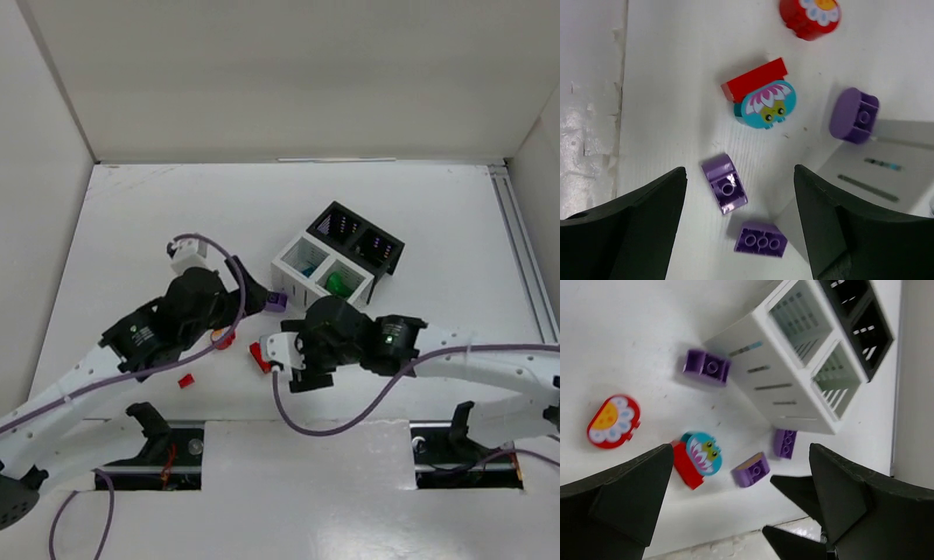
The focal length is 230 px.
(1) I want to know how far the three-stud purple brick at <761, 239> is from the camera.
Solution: approximately 0.273 metres
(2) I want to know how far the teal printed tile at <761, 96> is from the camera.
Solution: approximately 0.232 metres
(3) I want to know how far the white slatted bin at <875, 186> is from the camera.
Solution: approximately 0.222 metres
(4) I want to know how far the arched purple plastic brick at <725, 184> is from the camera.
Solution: approximately 0.244 metres
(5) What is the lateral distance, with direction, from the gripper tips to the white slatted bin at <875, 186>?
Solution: right 0.129 metres
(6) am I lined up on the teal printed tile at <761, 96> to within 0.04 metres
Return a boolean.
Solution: true
